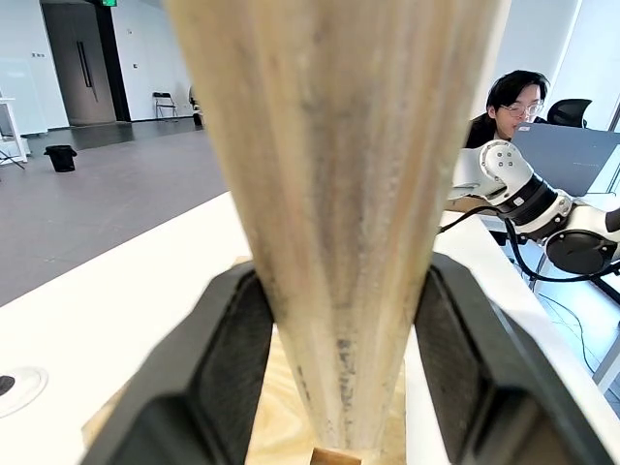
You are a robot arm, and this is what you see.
Quick one: the surface at column 475, row 335 or the surface at column 309, row 379, which is farther out from the camera? It would be the surface at column 309, row 379.
depth check: the surface at column 512, row 234 vs the surface at column 389, row 129, which is farther The surface at column 512, row 234, it's more distant.
How far off is the surface at column 409, row 317 from the surface at column 267, row 211? About 4.9 cm apart.
